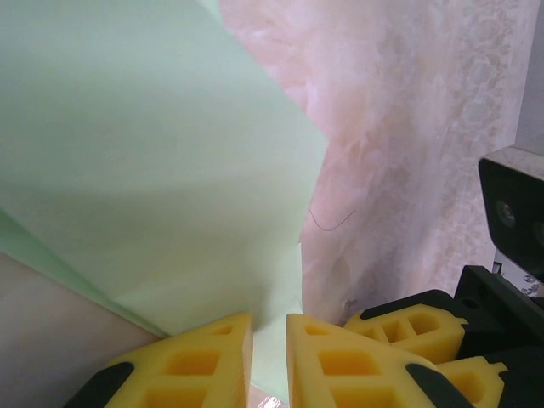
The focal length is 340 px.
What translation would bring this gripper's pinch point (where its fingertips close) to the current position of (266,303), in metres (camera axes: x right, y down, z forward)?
(-0.001, -0.005, 0.009)

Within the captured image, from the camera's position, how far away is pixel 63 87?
0.177ft

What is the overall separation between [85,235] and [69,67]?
0.029 m

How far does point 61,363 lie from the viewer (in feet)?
0.203

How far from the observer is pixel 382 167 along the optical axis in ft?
0.491

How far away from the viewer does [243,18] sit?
0.256 ft

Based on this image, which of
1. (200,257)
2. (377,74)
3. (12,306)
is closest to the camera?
(12,306)

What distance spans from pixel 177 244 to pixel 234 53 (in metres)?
0.046

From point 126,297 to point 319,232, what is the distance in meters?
0.071

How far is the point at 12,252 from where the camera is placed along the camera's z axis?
0.053m

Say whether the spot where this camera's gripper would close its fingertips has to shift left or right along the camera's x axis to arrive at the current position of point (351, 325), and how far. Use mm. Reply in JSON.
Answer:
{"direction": "right", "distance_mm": 32}

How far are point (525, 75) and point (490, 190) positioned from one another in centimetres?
40.2

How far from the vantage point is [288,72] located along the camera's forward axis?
93mm

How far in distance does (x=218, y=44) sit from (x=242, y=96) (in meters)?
0.013

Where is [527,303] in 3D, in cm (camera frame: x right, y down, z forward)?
(9.2, 3.4, 11.6)

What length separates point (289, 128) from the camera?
3.82 inches

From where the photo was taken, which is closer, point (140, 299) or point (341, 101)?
point (140, 299)

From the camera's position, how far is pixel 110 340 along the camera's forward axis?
68 millimetres

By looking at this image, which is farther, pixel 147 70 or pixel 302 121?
pixel 302 121

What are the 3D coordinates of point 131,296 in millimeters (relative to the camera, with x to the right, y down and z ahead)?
(-28, 19, 70)

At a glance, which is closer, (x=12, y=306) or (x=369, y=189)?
(x=12, y=306)

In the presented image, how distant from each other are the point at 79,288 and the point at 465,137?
0.268 m

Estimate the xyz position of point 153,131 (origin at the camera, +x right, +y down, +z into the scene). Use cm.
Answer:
(-2.2, -1.5, 6.6)

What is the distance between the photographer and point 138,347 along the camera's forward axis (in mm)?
74

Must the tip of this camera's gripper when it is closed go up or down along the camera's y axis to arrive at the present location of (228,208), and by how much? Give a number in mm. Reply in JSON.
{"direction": "up", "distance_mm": 34}

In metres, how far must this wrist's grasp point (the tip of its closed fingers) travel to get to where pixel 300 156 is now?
0.051

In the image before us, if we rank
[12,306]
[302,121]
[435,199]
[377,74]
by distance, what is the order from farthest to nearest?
[435,199] → [377,74] → [302,121] → [12,306]
